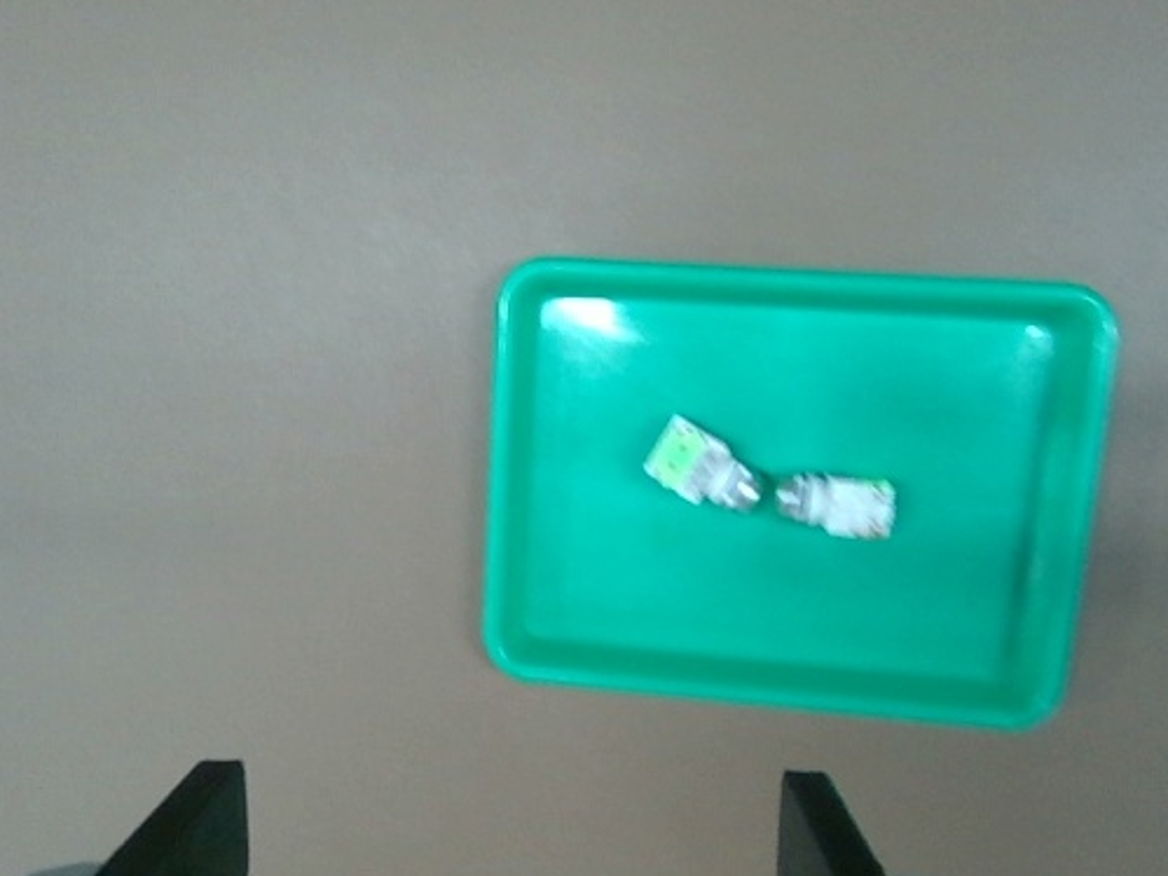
the green tray range from camera - 20.3 inches
true width of the green tray - 13.4 inches
